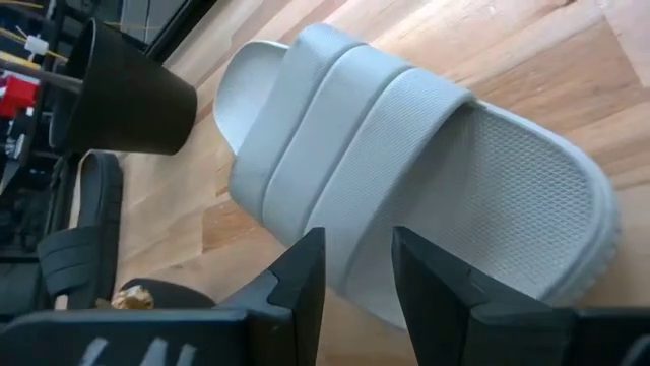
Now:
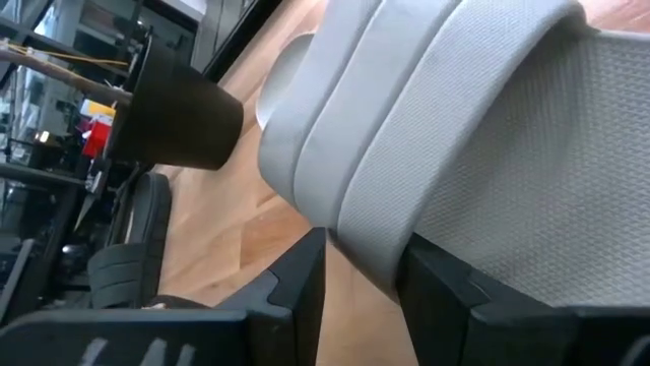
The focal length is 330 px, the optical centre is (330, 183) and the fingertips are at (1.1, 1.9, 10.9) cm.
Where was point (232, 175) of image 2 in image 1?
[189, 162]
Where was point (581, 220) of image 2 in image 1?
[474, 228]
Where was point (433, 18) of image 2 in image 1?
[368, 97]
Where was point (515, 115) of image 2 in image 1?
[430, 164]
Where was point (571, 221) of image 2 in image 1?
[468, 229]
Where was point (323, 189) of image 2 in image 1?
[288, 219]
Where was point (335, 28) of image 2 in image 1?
[293, 78]
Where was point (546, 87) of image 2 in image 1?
[450, 140]
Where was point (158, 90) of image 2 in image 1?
[111, 80]
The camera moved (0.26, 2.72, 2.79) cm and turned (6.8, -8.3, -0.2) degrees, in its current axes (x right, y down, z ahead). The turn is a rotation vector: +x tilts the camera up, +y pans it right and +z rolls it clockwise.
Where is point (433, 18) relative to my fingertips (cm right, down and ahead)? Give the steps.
Same point in image 1: (368, 97)
Lens distortion: small
Corrected for the turn = (368, 97) rotated by (-6.8, 8.3, 0.2) degrees = (416, 136)
Disparity in y = 136 - 18 = 118 px
Pixels from centre = 136 - 183 = -47 px
Depth = (focal length * move down - pixels from centre * move ahead) / disparity = (330 * 2.72 - (-47) * 2.79) / 118 = (897.6 - (-131.13)) / 118 = 1028.73 / 118 = 8.7 cm
Right of the camera = (x - centre x) * depth / focal length = (433 - 330) * 8.7 / 330 = 2.7 cm
Down from the camera = (y - centre y) * depth / focal length = (18 - 183) * 8.7 / 330 = -4.3 cm
Offset = (right, down, depth) - fingertips = (2.7, -4.3, 8.7) - (1.1, 1.9, 10.9) = (1.6, -6.2, -2.2) cm
Between the fingers? no
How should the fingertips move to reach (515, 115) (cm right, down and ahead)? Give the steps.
Same point in image 1: (430, 164)
Lens distortion: small
Corrected for the turn = (430, 164) rotated by (-6.8, 8.3, 0.2) degrees = (485, 204)
Disparity in y = 204 - 115 = 89 px
Pixels from centre = 204 - 183 = 21 px
Depth = (focal length * move down - pixels from centre * move ahead) / disparity = (330 * 2.72 - 21 * 2.79) / 89 = (897.6 - 58.59) / 89 = 839.01 / 89 = 9.4 cm
Right of the camera = (x - centre x) * depth / focal length = (515 - 330) * 9.4 / 330 = 5.3 cm
Down from the camera = (y - centre y) * depth / focal length = (115 - 183) * 9.4 / 330 = -1.9 cm
Offset = (right, down, depth) - fingertips = (5.3, -1.9, 9.4) - (1.1, 1.9, 10.9) = (4.2, -3.8, -1.5) cm
Between the fingers? no
